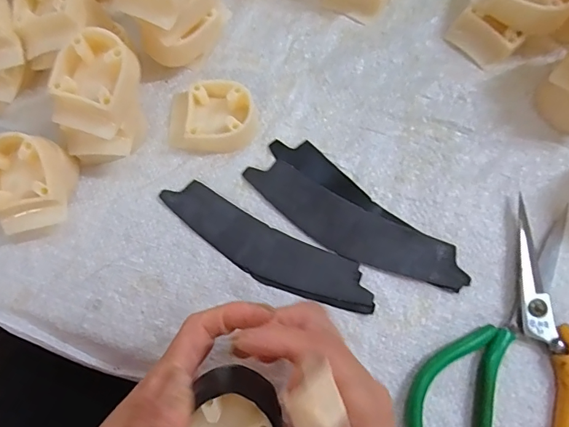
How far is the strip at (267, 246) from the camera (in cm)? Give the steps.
Edge pixels: (159, 196), (375, 307)
Actual size ≈ 16.6 cm
Size in pixels = √((375 - 159)² + (307 - 196)²) = 243 px
Focal length ≈ 430 px
Depth = focal length × actual size / size in pixels = 430 × 16.6 / 243 = 29.4 cm
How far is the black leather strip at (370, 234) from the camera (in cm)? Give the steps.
Edge pixels: (243, 174), (468, 285)
Actual size ≈ 17.2 cm
Size in pixels = √((468 - 243)² + (285 - 174)²) = 251 px
Depth = focal length × actual size / size in pixels = 430 × 17.2 / 251 = 29.5 cm
